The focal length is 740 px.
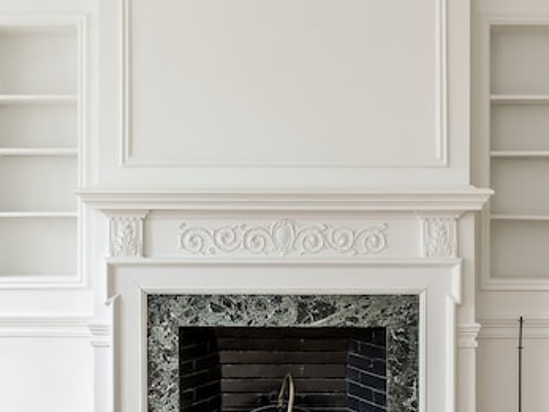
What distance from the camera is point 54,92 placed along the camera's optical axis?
3.90m

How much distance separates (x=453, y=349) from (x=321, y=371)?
673 mm

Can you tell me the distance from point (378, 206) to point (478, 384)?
1.06 metres

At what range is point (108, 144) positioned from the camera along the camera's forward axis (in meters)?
3.41

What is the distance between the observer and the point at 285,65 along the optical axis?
3.43 meters

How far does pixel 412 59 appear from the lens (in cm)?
342

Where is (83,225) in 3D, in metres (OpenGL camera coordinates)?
(-0.94, -0.10, -3.63)

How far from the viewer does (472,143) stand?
3.60m

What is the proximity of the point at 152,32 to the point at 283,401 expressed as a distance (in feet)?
6.07

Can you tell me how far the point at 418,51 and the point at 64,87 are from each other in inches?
71.5

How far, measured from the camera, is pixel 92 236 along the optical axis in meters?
3.60

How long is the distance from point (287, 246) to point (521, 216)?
1.19 meters

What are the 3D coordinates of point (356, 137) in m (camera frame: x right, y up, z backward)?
(0.38, 0.32, -3.41)

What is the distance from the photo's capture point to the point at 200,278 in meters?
3.38

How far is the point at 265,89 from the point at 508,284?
4.98ft

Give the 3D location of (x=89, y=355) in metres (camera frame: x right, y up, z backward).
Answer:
(-0.91, -0.74, -3.63)

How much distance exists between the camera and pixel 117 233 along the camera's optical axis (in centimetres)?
337

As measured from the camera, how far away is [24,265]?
12.7ft
